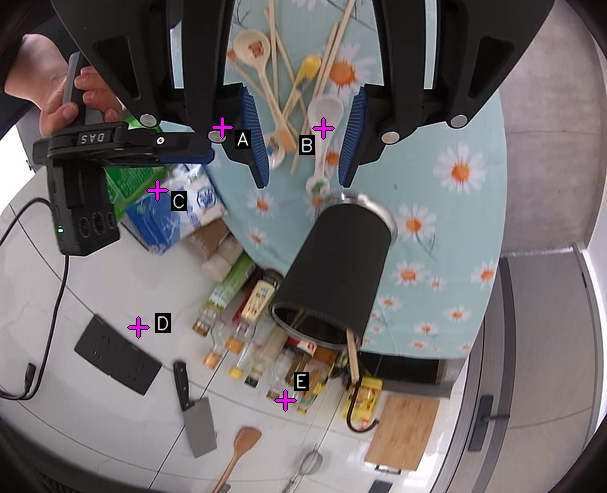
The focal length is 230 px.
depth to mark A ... 71 millimeters
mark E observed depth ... 656 millimeters
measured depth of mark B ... 240 millimeters
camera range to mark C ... 343 millimeters
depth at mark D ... 344 millimeters
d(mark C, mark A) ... 354 millimeters
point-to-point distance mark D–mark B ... 456 millimeters
